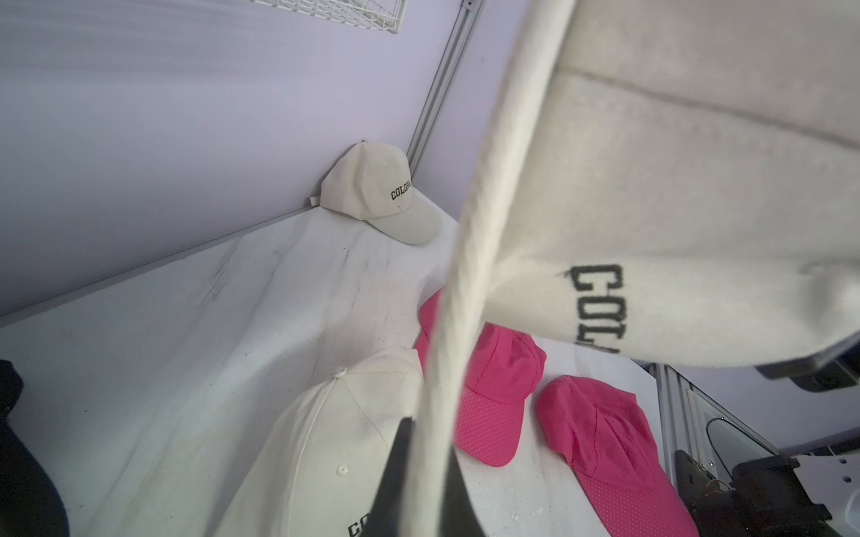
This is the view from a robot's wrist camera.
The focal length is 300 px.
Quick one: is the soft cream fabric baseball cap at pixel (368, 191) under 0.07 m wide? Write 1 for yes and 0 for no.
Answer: 0
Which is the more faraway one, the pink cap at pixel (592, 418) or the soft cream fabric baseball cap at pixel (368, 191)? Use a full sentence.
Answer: Comparing the soft cream fabric baseball cap at pixel (368, 191) and the pink cap at pixel (592, 418), the more distant object is the soft cream fabric baseball cap.
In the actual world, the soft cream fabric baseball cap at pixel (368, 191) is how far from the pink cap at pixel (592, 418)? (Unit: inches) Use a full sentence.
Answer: The soft cream fabric baseball cap at pixel (368, 191) and the pink cap at pixel (592, 418) are 19.7 in apart.
